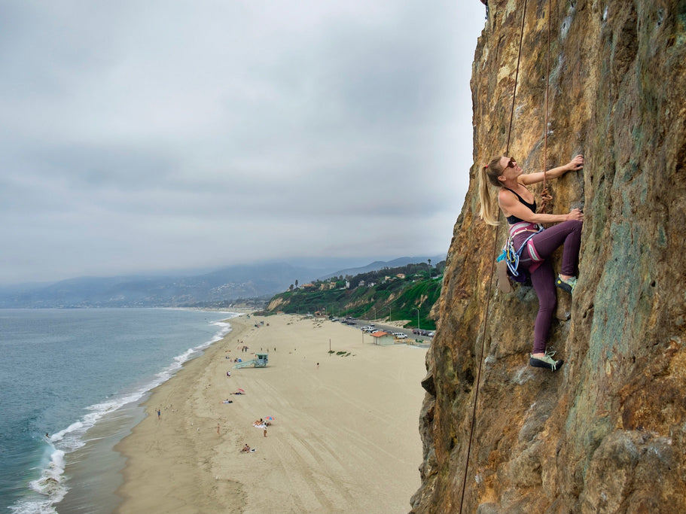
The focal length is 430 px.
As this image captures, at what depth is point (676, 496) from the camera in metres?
2.23

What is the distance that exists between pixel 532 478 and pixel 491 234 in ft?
10.5

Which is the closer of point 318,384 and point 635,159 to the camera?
point 635,159

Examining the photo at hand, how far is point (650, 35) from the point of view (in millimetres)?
2759

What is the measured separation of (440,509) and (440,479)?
0.57 meters

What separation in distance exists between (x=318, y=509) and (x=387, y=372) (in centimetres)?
2303

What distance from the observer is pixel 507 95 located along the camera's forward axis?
6.38 metres

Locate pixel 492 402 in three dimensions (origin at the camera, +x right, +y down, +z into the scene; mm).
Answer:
(1775, 1725, 5152)

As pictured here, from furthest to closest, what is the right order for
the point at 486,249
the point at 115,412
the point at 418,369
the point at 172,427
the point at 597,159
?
the point at 418,369, the point at 115,412, the point at 172,427, the point at 486,249, the point at 597,159

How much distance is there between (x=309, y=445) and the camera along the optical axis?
68.9ft

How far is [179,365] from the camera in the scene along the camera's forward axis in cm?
5046

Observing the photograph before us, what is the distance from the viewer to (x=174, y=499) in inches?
647

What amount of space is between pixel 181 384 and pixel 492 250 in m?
38.0

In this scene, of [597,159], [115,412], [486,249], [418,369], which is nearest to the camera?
[597,159]

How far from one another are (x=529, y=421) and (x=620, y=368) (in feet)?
6.29

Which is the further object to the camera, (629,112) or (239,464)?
(239,464)

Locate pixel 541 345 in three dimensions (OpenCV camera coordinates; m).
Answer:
(2.06, 0.92, 4.52)

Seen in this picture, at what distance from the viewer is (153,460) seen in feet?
67.8

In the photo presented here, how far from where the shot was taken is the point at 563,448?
355 centimetres

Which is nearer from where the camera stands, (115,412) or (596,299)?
(596,299)

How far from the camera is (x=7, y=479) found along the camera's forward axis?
19235 millimetres

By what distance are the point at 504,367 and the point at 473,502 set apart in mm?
1571

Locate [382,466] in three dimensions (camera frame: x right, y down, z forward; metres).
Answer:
(1.67, 8.80, 18.13)
